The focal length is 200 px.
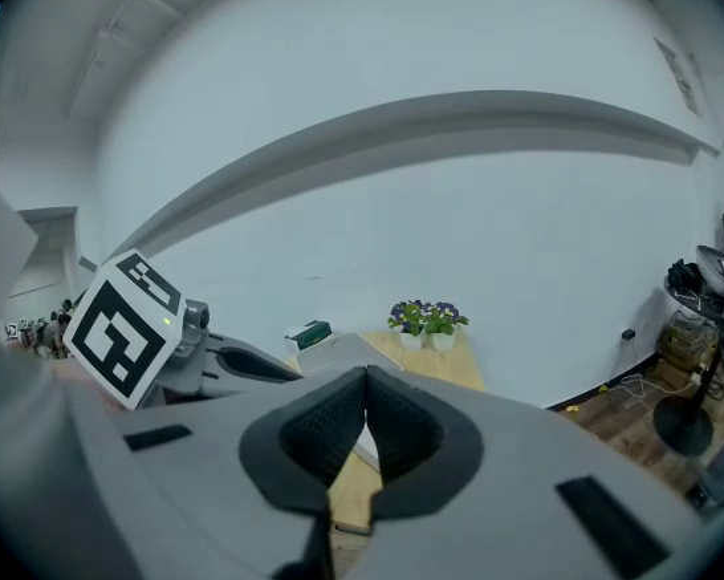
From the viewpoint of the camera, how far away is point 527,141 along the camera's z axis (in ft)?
1.56

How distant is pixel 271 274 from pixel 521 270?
1.00 meters

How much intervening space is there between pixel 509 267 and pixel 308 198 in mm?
793

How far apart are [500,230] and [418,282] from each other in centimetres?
35.0

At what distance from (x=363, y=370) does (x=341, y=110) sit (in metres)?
0.66

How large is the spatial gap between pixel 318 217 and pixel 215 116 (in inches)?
23.93

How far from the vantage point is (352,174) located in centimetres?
64.2

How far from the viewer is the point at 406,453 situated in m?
0.08

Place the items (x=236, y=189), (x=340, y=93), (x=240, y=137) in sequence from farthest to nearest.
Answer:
(x=236, y=189)
(x=240, y=137)
(x=340, y=93)

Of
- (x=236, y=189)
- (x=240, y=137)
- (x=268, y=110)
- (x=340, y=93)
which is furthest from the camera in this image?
(x=236, y=189)

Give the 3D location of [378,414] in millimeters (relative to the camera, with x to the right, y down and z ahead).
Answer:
(8, 64, 95)

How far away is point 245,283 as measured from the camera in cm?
86.6

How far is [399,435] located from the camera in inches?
3.17

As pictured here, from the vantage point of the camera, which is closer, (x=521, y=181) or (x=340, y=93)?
(x=340, y=93)

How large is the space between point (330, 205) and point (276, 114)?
365 millimetres

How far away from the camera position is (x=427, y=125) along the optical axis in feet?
1.76

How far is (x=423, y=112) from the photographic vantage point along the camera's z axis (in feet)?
1.57

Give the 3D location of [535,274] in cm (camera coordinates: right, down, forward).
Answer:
(64.8, -4.7, 60.6)

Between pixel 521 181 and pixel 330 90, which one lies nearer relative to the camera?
pixel 330 90

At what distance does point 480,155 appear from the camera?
53.5 centimetres

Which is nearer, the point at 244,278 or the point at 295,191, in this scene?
the point at 295,191

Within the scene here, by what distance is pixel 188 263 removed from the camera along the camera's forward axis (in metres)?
0.93

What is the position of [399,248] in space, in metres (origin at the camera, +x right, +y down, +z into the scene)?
(0.133, -0.144, 0.686)
